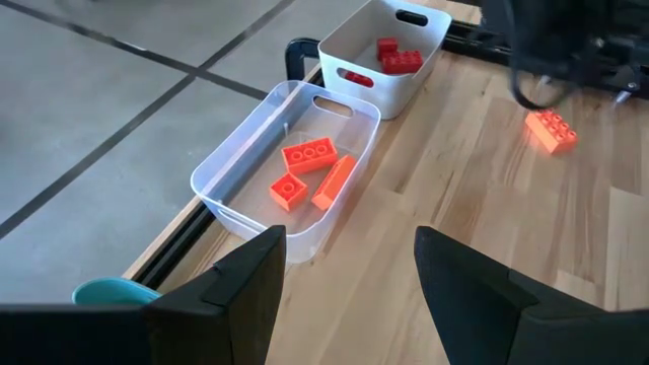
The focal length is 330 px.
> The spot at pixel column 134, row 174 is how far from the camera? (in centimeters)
148.8 cm
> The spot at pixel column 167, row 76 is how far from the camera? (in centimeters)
193.3 cm
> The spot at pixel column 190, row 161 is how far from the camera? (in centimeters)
152.5 cm
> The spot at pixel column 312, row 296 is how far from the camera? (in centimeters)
33.5 cm
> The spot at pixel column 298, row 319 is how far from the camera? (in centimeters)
32.2 cm
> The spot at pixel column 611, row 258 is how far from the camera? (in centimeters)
34.9 cm
